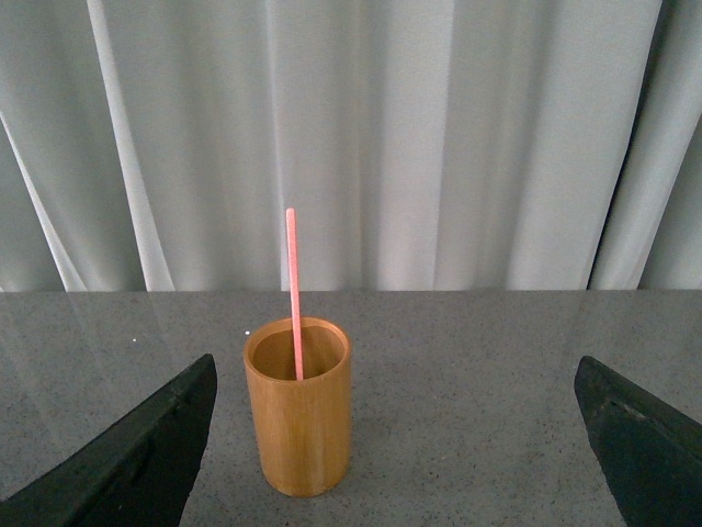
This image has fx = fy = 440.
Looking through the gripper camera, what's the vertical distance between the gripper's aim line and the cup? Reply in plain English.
Offset is 185 mm down.

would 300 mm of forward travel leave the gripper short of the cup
No

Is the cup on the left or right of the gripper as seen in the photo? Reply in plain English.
Left, that's it.

